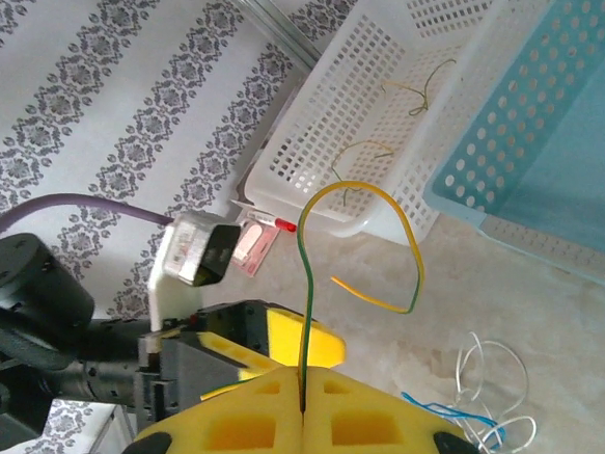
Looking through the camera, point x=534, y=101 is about 33.8 cm away.
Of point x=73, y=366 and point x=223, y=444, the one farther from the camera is point x=73, y=366.
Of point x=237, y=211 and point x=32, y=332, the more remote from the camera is point x=237, y=211.
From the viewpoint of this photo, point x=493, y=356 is 30.1 cm away.
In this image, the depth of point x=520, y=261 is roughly 32.3 cm.
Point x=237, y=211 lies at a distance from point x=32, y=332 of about 58.6 cm.
